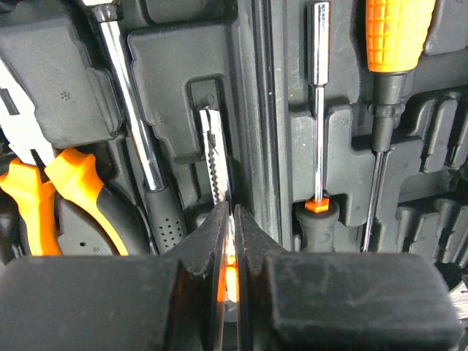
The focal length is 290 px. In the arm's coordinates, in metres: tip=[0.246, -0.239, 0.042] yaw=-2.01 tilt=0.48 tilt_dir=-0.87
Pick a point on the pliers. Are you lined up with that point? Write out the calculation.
Pliers: pixel (69, 170)
Spot straight below the gripper: (228, 205)
Error right in the image ≈ -0.073 m
Error up in the image ≈ 0.026 m
Image right, in the arm's axes = (cos(yaw), sin(yaw)) = (cos(-2.01), sin(-2.01)) = (-0.425, -0.905)
Image up, in the arm's axes = (-sin(yaw), cos(yaw)) = (0.905, -0.425)
Move = error right * image right + error up * image up = -0.073 * (-0.425, -0.905) + 0.026 * (0.905, -0.425) = (0.055, 0.055) m
Target = tip + move = (0.246, -0.239) + (0.055, 0.055) = (0.301, -0.184) m
Length of the move = sqrt(0.055^2 + 0.055^2) = 0.078 m
Lined up (within 0.02 m)? 0.078 >= 0.02, so no
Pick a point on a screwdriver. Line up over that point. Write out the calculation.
Screwdriver: pixel (397, 23)
Spot straight below the gripper: (228, 205)
Error right in the image ≈ 0.070 m
Error up in the image ≈ 0.087 m
Image right, in the arm's axes = (cos(yaw), sin(yaw)) = (cos(-2.01), sin(-2.01)) = (-0.425, -0.905)
Image up, in the arm's axes = (-sin(yaw), cos(yaw)) = (0.905, -0.425)
Move = error right * image right + error up * image up = 0.070 * (-0.425, -0.905) + 0.087 * (0.905, -0.425) = (0.049, -0.100) m
Target = tip + move = (0.246, -0.239) + (0.049, -0.100) = (0.295, -0.339) m
Length of the move = sqrt(0.049^2 + (-0.100)^2) = 0.111 m
Lined up already (within 0.02 m)? 0.111 >= 0.02, so no
